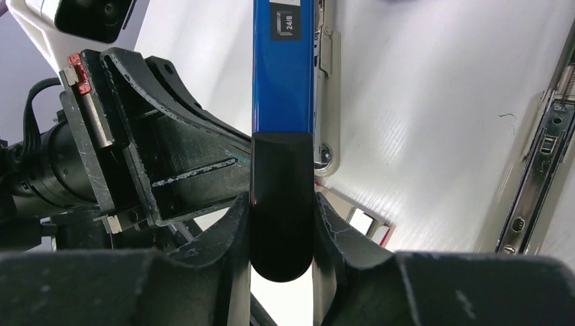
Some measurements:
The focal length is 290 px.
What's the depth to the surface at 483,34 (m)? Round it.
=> Roughly 0.23 m.
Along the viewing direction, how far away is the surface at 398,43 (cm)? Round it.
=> Roughly 27 cm.
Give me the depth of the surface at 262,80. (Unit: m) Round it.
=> Roughly 0.13 m.
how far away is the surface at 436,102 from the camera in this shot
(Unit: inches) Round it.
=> Roughly 10 in.
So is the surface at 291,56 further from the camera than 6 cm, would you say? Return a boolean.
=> True
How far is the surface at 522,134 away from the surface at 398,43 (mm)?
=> Roughly 128 mm.
